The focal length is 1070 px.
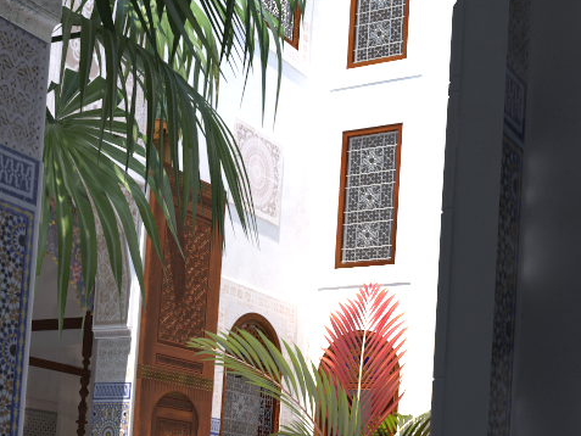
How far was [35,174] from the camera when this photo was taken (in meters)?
2.35

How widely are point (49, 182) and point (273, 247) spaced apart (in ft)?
10.2

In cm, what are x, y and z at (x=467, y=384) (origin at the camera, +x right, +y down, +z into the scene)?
(23, 21, 138)

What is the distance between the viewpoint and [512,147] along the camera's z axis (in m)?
1.71

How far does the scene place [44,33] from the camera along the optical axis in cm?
241

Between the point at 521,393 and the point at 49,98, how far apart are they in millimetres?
4377

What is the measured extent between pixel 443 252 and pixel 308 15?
21.4ft

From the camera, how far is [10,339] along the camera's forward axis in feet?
7.30

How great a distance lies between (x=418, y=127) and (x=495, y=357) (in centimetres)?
590

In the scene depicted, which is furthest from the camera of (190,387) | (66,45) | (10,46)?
(190,387)

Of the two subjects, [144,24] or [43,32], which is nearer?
[43,32]

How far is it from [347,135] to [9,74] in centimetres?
548

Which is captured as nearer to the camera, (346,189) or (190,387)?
(190,387)

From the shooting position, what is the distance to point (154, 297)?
6000 millimetres

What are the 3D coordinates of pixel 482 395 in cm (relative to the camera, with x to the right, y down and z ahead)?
(25, 22, 136)

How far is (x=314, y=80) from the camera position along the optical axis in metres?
7.82

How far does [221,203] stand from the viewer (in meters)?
2.91

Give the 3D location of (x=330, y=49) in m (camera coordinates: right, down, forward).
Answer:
(0.30, -1.16, 8.00)

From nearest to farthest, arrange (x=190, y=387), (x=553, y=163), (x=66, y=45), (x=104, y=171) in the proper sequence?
(x=553, y=163)
(x=66, y=45)
(x=104, y=171)
(x=190, y=387)

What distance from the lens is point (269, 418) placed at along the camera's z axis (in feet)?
23.0

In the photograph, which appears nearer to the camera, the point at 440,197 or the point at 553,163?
the point at 553,163

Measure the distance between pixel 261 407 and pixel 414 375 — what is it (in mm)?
1050

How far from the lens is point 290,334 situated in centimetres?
723
